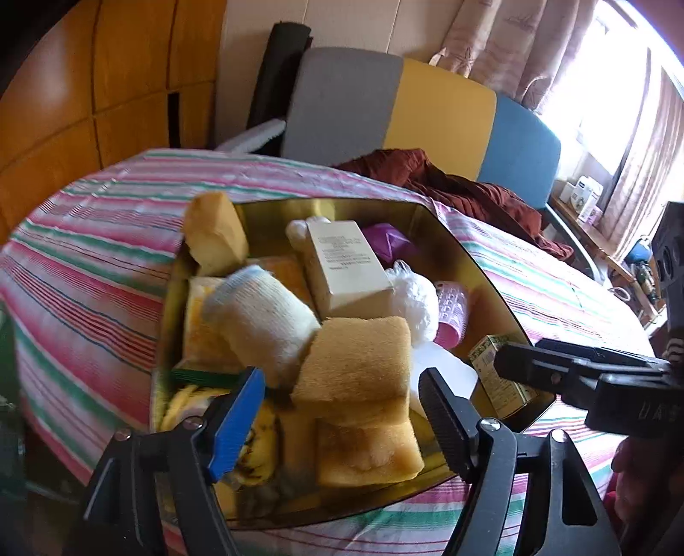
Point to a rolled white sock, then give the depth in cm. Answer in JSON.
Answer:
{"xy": [261, 317], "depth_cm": 14.8}

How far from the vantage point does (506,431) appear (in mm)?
64

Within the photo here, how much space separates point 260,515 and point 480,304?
260 mm

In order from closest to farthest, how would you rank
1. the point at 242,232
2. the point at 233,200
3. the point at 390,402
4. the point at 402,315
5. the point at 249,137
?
1. the point at 390,402
2. the point at 402,315
3. the point at 242,232
4. the point at 233,200
5. the point at 249,137

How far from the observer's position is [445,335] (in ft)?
0.686

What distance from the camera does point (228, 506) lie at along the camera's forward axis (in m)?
0.111

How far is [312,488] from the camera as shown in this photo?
13.3 centimetres

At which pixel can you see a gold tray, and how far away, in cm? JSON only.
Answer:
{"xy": [453, 244], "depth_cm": 26.9}

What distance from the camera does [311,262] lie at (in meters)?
0.225

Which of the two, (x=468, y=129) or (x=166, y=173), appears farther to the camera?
(x=468, y=129)

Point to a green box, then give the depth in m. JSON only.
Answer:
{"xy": [500, 377], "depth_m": 0.181}

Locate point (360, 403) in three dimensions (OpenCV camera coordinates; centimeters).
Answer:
(0.9, 4.8, 11.7)

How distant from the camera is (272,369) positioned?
0.146 meters

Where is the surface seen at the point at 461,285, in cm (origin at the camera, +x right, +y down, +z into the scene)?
(12.1, -1.5, 24.4)

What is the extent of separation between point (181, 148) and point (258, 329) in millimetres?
1158

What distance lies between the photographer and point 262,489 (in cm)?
12.6

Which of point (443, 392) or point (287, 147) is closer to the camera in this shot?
point (443, 392)

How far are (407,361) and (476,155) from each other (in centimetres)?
99.5

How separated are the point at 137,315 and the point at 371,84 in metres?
0.983

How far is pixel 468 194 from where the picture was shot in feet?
1.789

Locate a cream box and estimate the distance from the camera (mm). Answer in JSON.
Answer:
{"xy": [346, 265], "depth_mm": 204}
